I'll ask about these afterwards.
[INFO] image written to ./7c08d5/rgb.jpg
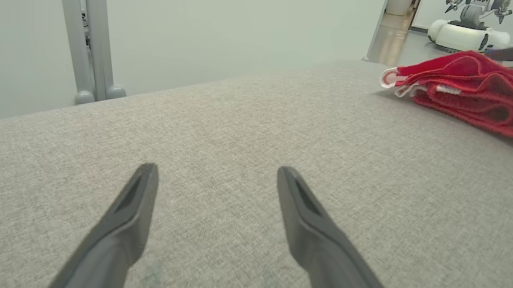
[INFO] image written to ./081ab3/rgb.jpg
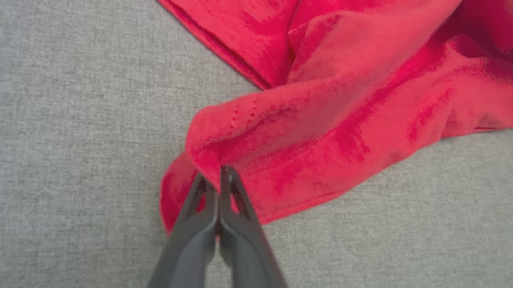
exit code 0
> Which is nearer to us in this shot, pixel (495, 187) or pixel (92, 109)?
Pixel (92, 109)
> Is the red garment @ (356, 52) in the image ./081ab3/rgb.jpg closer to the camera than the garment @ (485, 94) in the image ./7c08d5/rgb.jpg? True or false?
True
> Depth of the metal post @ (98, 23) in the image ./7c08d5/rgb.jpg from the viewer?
55.2 centimeters
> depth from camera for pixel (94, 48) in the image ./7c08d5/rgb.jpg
56.5 centimeters
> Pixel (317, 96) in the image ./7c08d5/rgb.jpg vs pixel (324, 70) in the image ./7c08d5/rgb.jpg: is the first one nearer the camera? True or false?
True
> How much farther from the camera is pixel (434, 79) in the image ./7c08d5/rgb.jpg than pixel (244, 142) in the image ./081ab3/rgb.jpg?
20.9 centimeters
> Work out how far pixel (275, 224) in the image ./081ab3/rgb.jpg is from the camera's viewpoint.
13.4 centimeters
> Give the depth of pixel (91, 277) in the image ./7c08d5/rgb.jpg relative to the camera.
5.8 centimeters
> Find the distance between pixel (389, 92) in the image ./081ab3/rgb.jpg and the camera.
17.9 centimeters
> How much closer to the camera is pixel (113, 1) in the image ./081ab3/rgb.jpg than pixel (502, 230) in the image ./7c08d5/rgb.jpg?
4.0 centimeters
